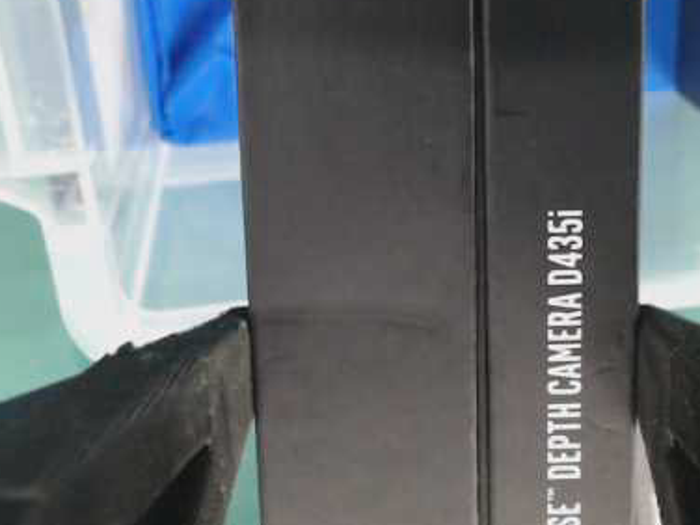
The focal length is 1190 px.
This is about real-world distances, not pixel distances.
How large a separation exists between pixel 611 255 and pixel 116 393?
6.7 centimetres

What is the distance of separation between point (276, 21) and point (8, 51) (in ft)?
0.484

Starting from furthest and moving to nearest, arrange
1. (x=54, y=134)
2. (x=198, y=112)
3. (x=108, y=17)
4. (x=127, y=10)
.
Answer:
(x=198, y=112) > (x=127, y=10) > (x=108, y=17) > (x=54, y=134)

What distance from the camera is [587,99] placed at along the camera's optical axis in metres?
0.150

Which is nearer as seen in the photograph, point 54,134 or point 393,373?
point 393,373

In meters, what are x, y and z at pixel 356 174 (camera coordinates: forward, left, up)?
(0.154, -0.001, 0.011)

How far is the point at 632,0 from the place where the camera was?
147 mm

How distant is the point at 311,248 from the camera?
157 mm

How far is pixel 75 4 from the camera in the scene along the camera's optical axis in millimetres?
296

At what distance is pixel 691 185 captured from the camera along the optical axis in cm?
37.9

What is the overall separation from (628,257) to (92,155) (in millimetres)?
177

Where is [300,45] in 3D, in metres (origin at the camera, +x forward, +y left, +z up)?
(0.151, 0.006, 0.027)

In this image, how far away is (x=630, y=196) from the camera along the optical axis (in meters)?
0.153

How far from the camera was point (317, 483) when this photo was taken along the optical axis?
0.537 feet

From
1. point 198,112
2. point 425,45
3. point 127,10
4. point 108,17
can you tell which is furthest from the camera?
point 198,112

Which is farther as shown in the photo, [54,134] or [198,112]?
[198,112]

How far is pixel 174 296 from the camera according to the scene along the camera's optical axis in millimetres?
322

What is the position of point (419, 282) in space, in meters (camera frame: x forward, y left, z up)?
(0.157, -0.009, -0.003)

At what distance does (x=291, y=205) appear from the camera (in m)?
0.156

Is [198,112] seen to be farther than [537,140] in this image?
Yes

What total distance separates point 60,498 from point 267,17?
0.072 metres

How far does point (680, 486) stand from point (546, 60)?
2.19 inches
